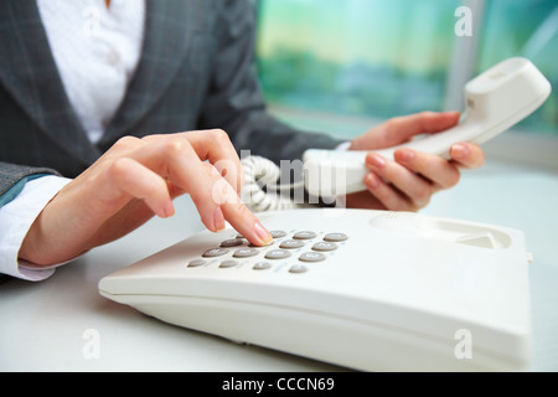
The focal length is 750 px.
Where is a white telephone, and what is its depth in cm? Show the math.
Location: (360, 267)
Endpoints: (107, 297), (523, 237)
Apparent size = √((523 - 107)² + (297 - 237)²) = 420 px
Real size ≈ 21.0 cm
Depth = focal length · real size / apparent size = 750 · 21.0 / 420 = 37.5 cm
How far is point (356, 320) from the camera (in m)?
0.350
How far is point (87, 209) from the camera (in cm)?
42.4
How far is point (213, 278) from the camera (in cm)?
38.1
